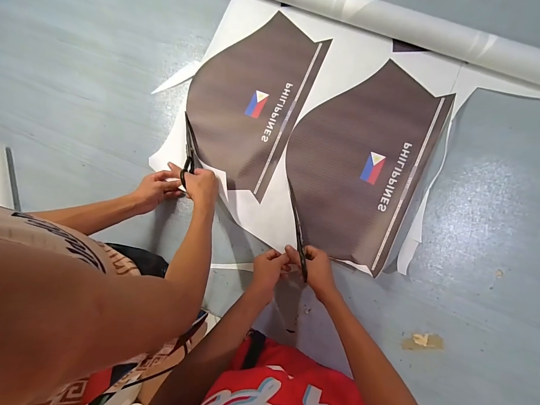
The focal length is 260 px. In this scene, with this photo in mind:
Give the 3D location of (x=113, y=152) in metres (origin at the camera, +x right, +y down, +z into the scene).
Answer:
(-0.430, -0.138, 0.709)

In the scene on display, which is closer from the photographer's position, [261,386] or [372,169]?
[261,386]

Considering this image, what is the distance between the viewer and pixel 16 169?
2.426 feet

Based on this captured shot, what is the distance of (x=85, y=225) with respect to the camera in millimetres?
478

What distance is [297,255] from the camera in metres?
0.553

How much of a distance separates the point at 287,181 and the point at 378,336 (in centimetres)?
41.7

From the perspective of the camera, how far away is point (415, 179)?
2.005 feet

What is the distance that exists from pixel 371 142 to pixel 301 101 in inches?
8.07

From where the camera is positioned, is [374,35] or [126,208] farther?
[374,35]

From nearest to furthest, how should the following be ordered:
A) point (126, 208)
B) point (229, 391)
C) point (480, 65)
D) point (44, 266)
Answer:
point (44, 266)
point (229, 391)
point (126, 208)
point (480, 65)

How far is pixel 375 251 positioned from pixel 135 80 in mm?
771

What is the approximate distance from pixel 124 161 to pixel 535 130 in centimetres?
103.8

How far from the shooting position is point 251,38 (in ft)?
2.355

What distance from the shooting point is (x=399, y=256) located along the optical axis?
604mm

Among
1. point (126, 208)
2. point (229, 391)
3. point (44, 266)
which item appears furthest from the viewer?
point (126, 208)

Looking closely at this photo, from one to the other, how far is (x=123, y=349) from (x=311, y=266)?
0.388 metres

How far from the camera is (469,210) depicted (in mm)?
603

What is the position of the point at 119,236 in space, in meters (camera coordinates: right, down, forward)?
(-0.372, 0.084, 0.638)

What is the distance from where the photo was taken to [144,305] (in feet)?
0.810

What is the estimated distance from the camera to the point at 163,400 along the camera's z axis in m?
0.338

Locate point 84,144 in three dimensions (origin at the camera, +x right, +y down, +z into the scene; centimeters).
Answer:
(-51.6, -16.1, 72.0)

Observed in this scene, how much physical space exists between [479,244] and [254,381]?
58.3 centimetres

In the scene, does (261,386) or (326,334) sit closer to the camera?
(261,386)
